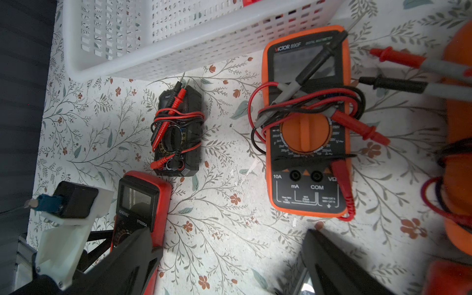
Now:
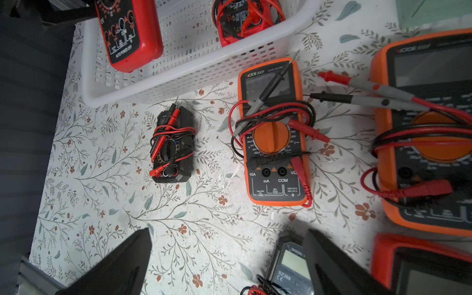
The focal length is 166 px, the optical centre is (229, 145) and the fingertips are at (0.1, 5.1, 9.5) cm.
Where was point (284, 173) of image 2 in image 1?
[319, 179]
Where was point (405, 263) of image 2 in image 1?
out of view
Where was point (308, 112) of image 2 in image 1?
[358, 102]
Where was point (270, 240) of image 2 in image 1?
[290, 249]
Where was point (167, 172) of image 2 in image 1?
[171, 165]
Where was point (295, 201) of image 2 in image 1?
[330, 213]
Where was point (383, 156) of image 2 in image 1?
[455, 167]
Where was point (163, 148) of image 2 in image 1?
[166, 135]
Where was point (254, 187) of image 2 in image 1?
[279, 192]
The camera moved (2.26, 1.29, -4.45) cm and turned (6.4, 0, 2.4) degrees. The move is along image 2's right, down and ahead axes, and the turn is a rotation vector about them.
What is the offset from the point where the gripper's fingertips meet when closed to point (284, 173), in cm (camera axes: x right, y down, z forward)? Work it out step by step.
Same point in image 1: (319, 179)
Lens distortion: small
Without the rotation = (319, 179) rotated by (-6.4, 0, -2.4) degrees = (323, 195)
Shift in x = 323 - 284 = 39 px
Pixels from centre = 323 - 229 = 94 px
Depth = (focal length * move right - pixels from centre * move ahead) / shift = (166 * 2.26 - 94 * (-4.45)) / 39 = (375.16 - (-418.3)) / 39 = 793.46 / 39 = 20.3 cm
Right of the camera: about 6.8 cm
Down from the camera: about 3.2 cm
Offset = (right, down, depth) - fingertips = (6.8, 3.2, 20.3) - (0.1, 5.1, 9.5) = (6.7, -1.9, 10.8) cm
Between the fingers? no
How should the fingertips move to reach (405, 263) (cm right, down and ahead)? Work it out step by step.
Same point in image 1: out of view, so can't triangulate
Depth by eye: about 14.3 cm
Right of the camera: about 15.2 cm
Down from the camera: about 9.5 cm
Offset = (right, down, depth) - fingertips = (15.2, 9.5, 14.3) - (0.1, 5.1, 9.5) = (15.1, 4.4, 4.8) cm
Between the fingers? no
